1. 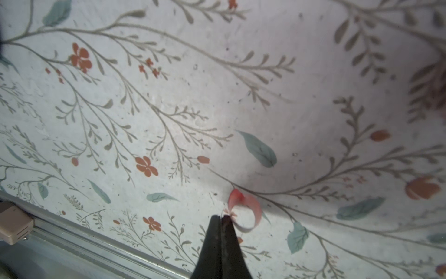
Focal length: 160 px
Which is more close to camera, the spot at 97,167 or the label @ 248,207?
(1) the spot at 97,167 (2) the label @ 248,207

2

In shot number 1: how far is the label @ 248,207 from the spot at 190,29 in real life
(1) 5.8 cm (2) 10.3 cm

2

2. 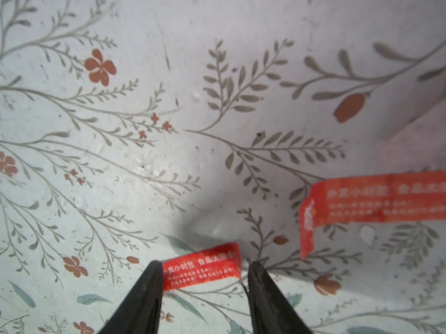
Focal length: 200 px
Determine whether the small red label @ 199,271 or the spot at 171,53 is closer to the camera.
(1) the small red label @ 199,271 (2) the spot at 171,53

2

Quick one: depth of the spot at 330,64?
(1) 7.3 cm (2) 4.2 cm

1

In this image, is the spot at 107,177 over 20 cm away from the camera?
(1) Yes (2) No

2

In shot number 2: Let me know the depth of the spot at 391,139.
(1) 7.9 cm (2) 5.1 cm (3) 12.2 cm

1

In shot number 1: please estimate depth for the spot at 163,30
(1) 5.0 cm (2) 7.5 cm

2

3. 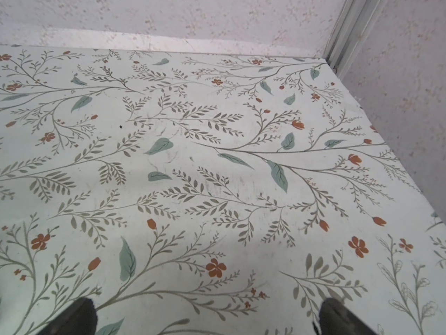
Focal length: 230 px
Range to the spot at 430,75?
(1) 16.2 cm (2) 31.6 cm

2

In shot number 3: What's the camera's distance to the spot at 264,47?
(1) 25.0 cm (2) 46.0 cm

2

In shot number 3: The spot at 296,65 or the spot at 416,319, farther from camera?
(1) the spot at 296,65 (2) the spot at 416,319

1

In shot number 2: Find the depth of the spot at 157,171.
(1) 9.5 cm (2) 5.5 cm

1

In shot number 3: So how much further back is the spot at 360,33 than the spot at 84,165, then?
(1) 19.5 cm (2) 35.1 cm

1

